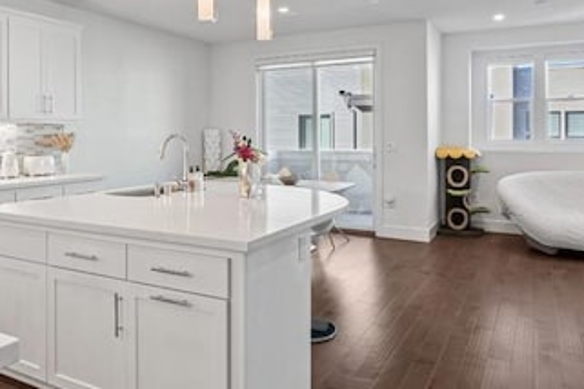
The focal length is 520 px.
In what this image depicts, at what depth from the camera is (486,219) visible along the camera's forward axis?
6.87 meters

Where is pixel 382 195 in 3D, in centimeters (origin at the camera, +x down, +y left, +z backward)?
(-3, -109, -640)

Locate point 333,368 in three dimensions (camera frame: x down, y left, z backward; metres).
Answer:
(0.93, -0.22, -3.01)

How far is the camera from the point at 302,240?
94.8 inches

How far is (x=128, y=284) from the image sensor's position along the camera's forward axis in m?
2.17

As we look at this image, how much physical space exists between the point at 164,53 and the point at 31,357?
4.67 metres

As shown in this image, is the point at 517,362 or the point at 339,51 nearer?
the point at 517,362

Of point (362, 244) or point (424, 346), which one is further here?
point (362, 244)

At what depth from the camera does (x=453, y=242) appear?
6224mm

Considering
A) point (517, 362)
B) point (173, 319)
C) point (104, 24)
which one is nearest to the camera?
point (173, 319)

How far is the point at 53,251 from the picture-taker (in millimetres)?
2357

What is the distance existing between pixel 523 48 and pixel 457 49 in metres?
0.77

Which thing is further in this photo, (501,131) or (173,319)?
(501,131)

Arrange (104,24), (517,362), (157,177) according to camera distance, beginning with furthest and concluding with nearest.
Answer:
(157,177), (104,24), (517,362)

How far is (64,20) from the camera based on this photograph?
15.4 ft

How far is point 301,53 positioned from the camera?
671 cm

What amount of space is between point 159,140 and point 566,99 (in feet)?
16.7

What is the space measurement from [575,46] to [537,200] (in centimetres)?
201

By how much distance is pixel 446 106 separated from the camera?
692 cm

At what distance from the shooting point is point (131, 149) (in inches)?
235

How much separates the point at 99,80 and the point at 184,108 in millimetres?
1645

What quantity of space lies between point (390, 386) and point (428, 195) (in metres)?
3.70

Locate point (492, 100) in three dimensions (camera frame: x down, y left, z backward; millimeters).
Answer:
(-1255, -2592, -6776)
